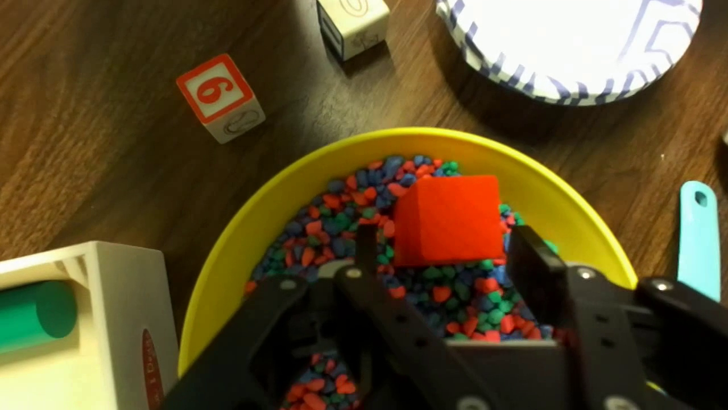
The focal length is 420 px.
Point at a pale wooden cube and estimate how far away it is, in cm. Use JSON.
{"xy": [355, 25], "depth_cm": 22.4}
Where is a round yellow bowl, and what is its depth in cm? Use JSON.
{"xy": [551, 194], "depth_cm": 17.3}
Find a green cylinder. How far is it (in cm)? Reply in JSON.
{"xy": [34, 312], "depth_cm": 19.0}
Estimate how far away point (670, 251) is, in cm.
24.0
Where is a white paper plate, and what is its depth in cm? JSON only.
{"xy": [569, 40], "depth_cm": 25.2}
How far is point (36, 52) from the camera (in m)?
0.245
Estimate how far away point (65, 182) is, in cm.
23.2
